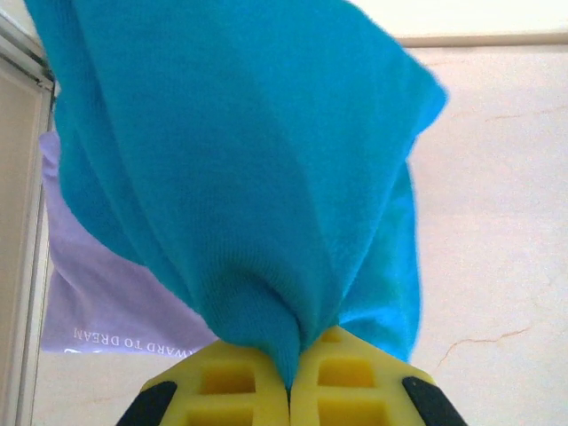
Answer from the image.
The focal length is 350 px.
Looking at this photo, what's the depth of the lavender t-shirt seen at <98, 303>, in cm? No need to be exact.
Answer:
around 31 cm
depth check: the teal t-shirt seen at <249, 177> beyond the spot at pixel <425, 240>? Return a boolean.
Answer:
false
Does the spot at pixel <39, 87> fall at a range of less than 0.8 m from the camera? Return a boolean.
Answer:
true
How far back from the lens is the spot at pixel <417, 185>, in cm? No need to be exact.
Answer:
around 34 cm
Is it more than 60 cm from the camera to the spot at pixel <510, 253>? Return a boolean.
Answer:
false
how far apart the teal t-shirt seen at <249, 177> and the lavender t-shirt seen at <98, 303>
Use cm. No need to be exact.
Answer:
around 30 cm
